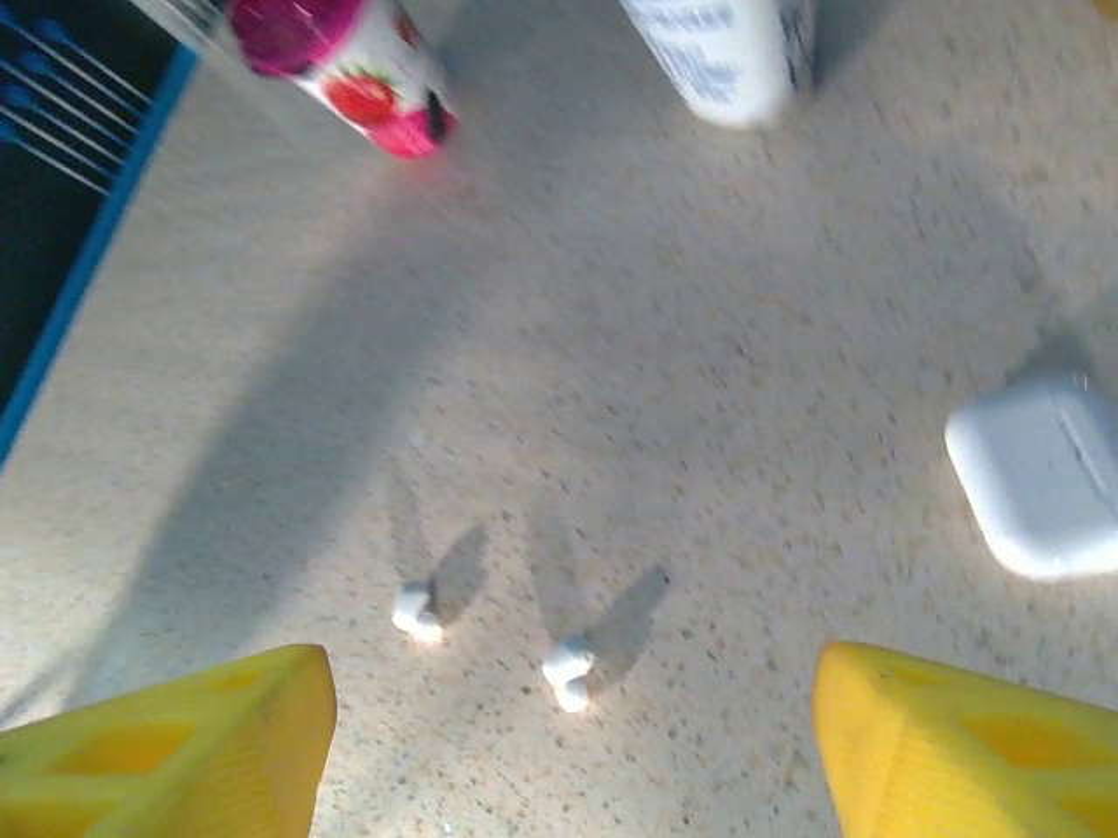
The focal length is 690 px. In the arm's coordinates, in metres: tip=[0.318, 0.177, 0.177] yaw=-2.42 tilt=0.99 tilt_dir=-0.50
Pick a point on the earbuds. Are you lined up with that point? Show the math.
Earbuds: at (416, 611)
Spot straight below the gripper: (805, 719)
Offset right in the picture: about -0.156 m
Offset up in the picture: about 0.047 m
Picture right, in the arm's axes = (cos(yaw), sin(yaw)) = (cos(-2.42), sin(-2.42)) = (-0.751, -0.661)
Picture up, in the arm's axes = (-sin(yaw), cos(yaw)) = (0.661, -0.751)
Move = offset right * picture right + offset up * picture up = -0.156 * (-0.751, -0.661) + 0.047 * (0.661, -0.751) = (0.148, 0.068) m
Target = tip + move = (0.318, 0.177) + (0.148, 0.068) = (0.466, 0.245) m
Length of the move = sqrt(0.148^2 + 0.068^2) = 0.163 m
Lined up (within 0.02 m)? 0.163 >= 0.02, so no
